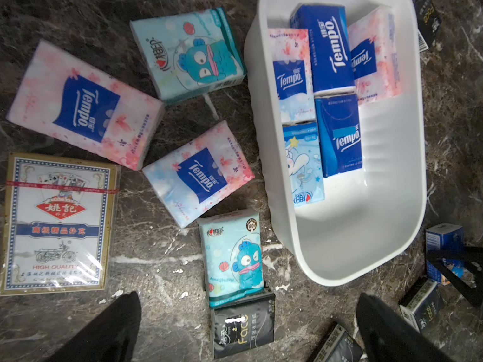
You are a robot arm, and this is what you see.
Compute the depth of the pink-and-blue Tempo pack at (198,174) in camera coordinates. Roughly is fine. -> 17 centimetres from the camera.
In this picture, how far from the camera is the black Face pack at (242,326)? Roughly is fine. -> Depth: 20 centimetres.
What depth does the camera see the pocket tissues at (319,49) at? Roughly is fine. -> 20 centimetres from the camera.
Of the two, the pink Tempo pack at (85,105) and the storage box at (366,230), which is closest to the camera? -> The pink Tempo pack is the nearer one.
